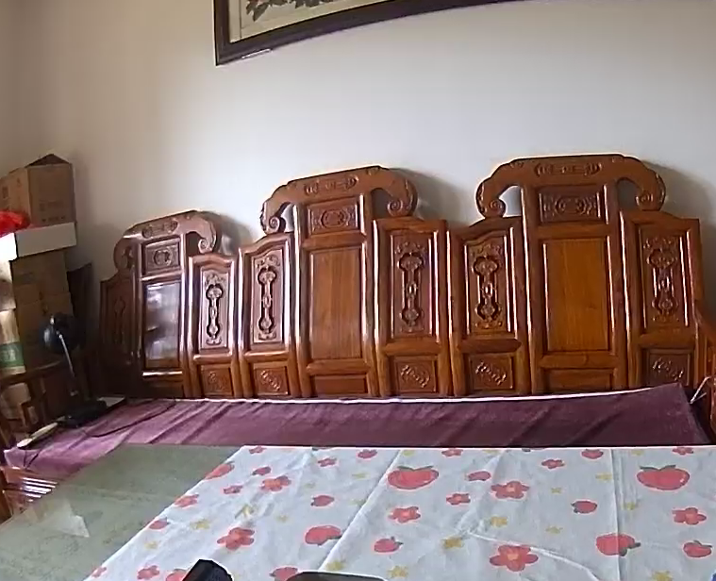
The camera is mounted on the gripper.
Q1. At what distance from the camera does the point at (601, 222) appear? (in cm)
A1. Around 147.2 cm.

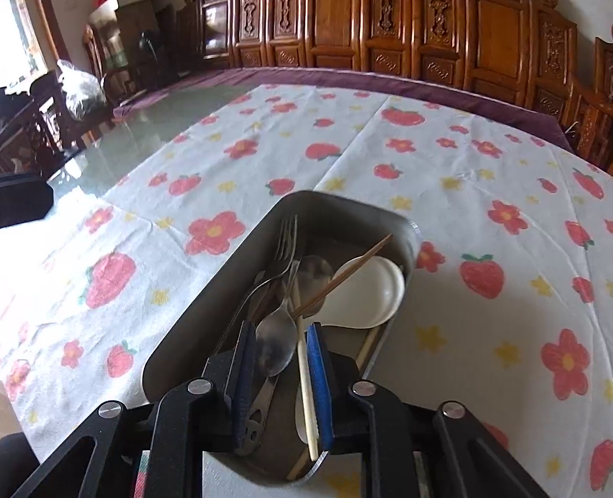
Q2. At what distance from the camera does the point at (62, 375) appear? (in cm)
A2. Around 19.7 cm.

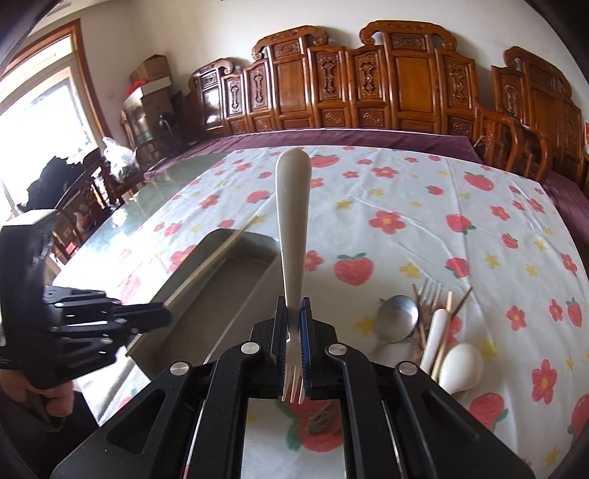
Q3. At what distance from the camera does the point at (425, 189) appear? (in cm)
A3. Around 36.7 cm.

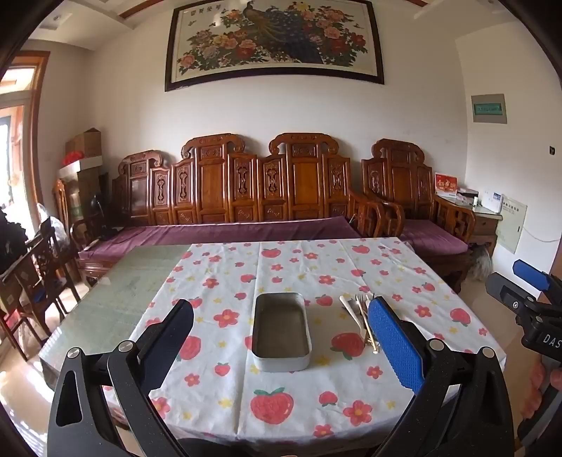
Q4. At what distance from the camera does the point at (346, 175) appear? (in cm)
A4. Around 153.9 cm.

